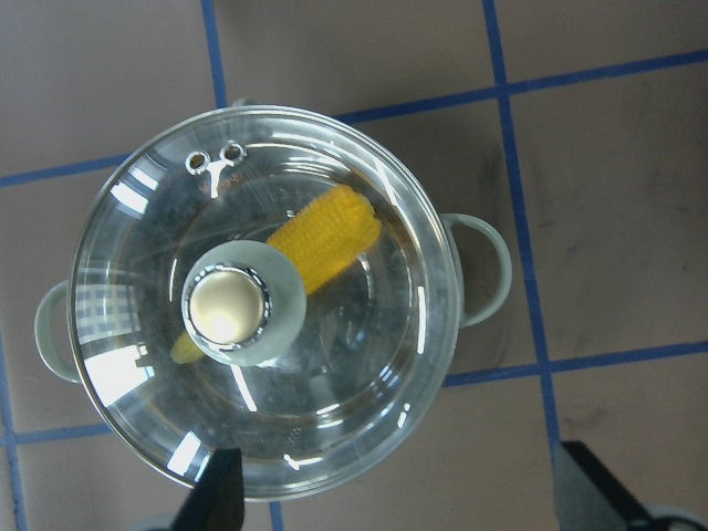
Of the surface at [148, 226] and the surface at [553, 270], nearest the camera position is the surface at [148, 226].
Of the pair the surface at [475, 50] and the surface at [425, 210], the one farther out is the surface at [475, 50].
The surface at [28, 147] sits 47.0 centimetres from the camera.
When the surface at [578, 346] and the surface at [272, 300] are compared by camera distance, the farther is the surface at [578, 346].
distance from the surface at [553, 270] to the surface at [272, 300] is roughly 26.6 centimetres
